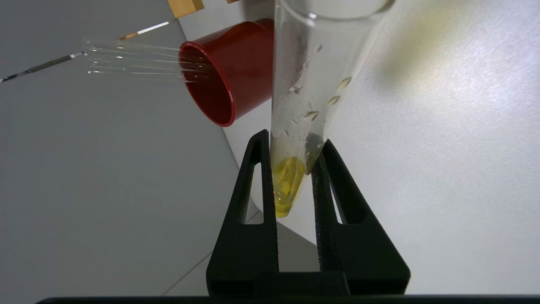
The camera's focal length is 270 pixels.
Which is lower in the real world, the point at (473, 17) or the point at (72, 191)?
the point at (473, 17)
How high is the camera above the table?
around 0.198 m
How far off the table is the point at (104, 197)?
around 0.216 m
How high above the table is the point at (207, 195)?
around 0.079 m
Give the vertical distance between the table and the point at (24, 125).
around 0.236 m
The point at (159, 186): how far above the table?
around 0.144 m
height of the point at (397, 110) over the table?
around 0.000 m
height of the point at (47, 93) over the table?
around 0.197 m
